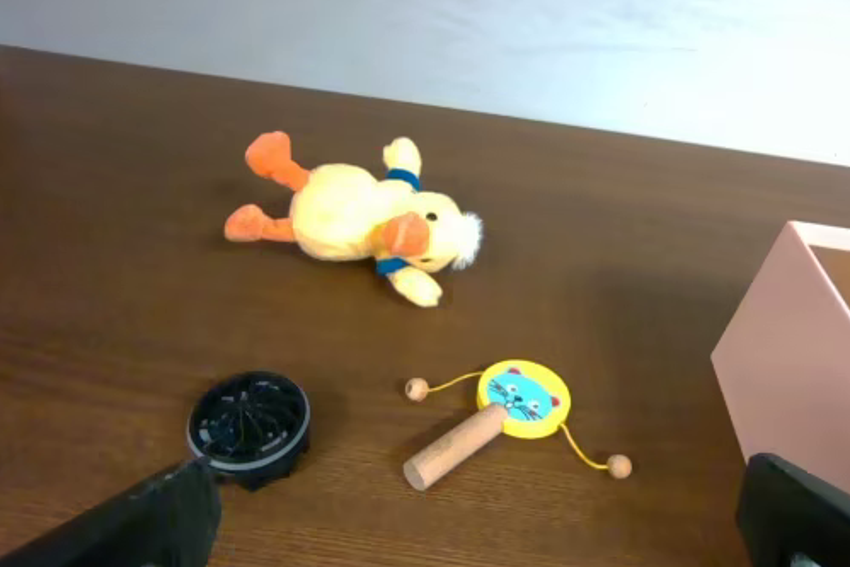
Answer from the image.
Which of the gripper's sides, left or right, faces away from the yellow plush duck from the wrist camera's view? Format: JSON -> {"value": "right"}
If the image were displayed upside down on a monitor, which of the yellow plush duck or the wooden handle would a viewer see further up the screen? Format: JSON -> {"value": "the wooden handle"}
